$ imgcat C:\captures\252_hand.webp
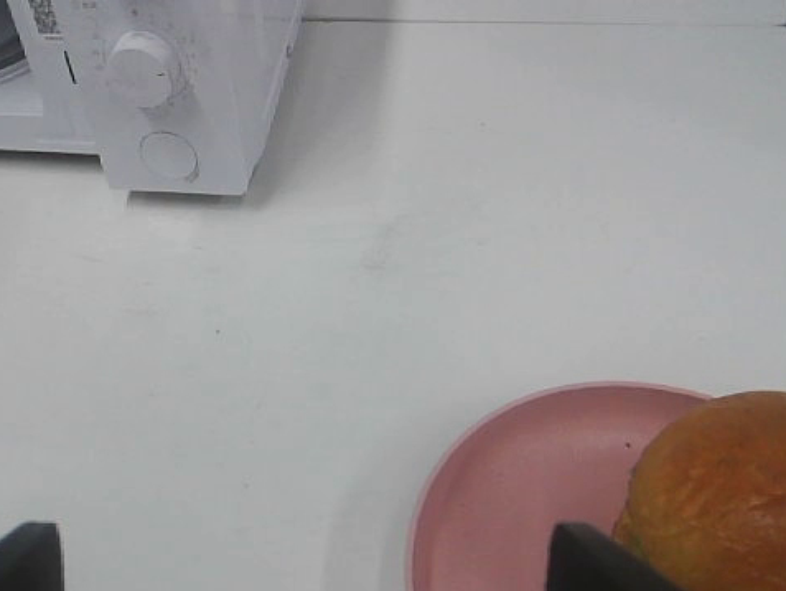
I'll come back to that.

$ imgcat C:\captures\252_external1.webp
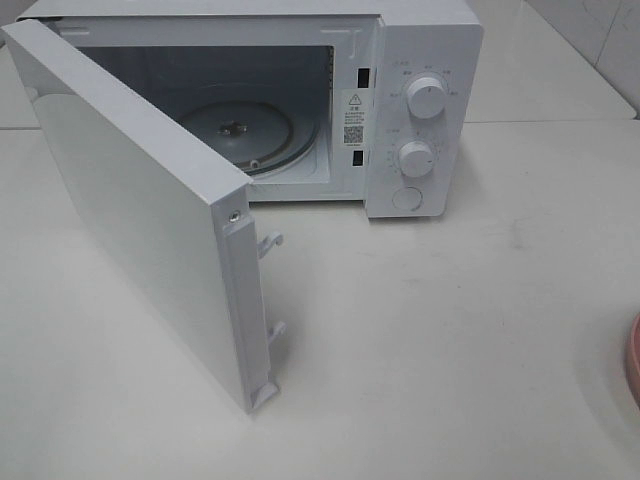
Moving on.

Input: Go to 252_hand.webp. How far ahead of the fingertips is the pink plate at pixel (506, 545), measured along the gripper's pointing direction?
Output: about 20.9 cm
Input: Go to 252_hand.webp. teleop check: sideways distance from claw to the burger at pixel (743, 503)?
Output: right 15.0 cm
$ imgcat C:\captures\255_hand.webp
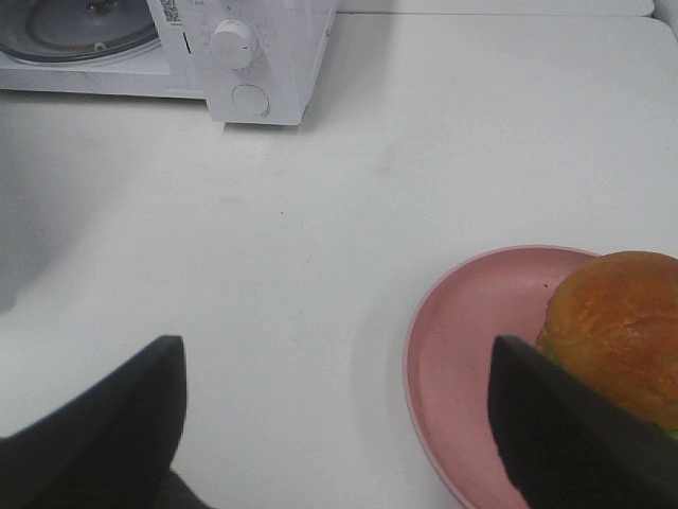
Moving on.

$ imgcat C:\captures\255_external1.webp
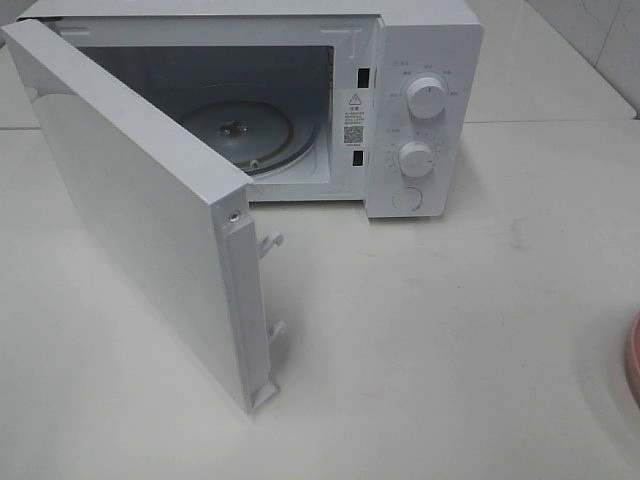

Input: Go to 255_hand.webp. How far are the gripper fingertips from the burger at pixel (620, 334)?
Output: about 21.5 cm
